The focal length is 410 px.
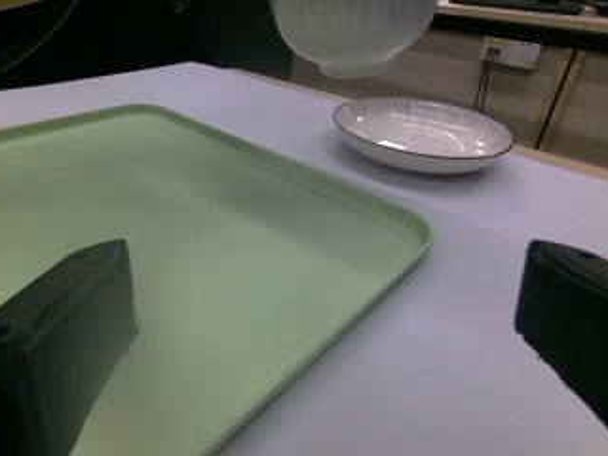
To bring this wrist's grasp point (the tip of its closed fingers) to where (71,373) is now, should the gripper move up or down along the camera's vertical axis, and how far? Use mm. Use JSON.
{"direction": "down", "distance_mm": 17}

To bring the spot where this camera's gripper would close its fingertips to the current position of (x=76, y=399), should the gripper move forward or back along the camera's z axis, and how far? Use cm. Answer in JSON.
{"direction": "back", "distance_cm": 4.6}

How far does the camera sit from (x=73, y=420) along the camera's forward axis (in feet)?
0.217

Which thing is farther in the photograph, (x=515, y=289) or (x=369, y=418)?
(x=515, y=289)

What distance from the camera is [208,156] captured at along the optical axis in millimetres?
381

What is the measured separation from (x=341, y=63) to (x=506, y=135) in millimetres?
223

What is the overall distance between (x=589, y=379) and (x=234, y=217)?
24.7 cm

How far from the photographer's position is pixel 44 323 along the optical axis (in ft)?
0.193

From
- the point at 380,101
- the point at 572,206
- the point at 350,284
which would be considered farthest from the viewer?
the point at 380,101

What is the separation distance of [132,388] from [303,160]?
0.270 meters

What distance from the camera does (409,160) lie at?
36.4 centimetres

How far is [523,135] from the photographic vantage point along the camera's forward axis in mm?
1456

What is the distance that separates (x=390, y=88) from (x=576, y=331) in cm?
169.4

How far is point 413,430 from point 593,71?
1.480m

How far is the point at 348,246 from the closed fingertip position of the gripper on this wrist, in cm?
17.1

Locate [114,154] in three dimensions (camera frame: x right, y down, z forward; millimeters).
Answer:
(-175, -68, 373)

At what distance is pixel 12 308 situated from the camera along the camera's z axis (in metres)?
0.061

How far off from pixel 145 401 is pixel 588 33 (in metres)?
1.477

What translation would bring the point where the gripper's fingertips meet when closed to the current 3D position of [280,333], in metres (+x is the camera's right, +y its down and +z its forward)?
(-0.017, 0.048, 0.101)

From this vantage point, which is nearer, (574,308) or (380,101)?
(574,308)

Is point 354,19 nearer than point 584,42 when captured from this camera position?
Yes

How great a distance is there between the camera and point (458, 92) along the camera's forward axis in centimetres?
150.1

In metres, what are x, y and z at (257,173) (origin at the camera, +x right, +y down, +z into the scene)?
(-0.041, -0.047, 0.361)

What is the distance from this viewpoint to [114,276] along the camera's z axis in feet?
0.260

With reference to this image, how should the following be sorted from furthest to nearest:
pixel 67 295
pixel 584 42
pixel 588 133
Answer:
pixel 588 133 → pixel 584 42 → pixel 67 295

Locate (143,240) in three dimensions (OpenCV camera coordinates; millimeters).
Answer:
(-107, 8, 271)

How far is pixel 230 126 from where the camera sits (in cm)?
46.3
